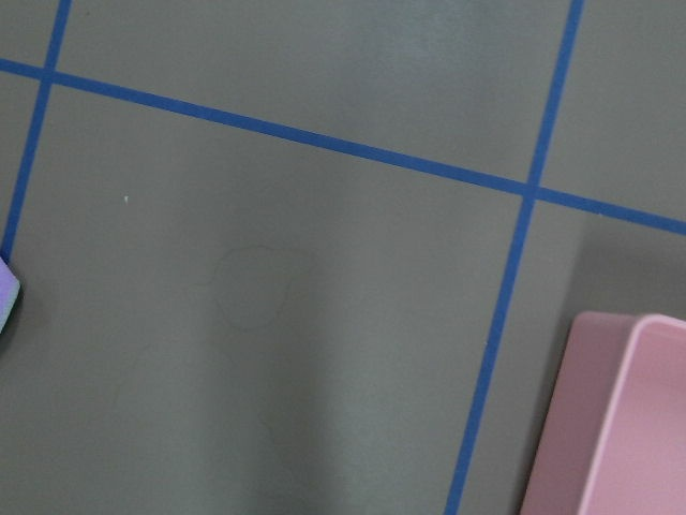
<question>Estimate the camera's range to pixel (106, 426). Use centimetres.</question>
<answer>40.6 cm</answer>
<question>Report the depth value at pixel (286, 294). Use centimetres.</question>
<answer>40.0 cm</answer>
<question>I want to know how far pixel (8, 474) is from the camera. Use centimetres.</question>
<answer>40.9 cm</answer>
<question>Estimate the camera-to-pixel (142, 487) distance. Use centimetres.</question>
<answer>40.5 cm</answer>
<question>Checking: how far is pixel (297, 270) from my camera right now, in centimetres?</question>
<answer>39.9 cm</answer>
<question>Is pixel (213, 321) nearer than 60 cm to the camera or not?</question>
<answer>yes</answer>
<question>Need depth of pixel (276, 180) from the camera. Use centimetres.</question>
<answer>39.9 cm</answer>
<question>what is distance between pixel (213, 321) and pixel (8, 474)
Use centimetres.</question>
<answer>21.6 cm</answer>
